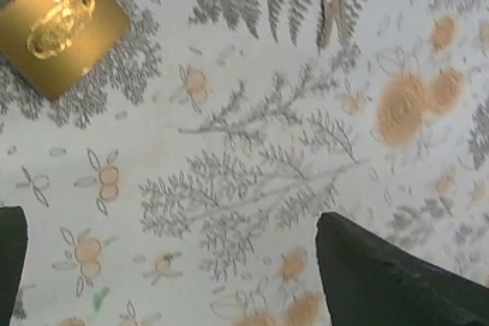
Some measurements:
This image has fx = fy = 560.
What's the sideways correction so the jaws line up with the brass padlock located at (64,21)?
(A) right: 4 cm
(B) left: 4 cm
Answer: B
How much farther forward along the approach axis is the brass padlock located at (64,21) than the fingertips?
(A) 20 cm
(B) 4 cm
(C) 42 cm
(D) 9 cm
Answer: D
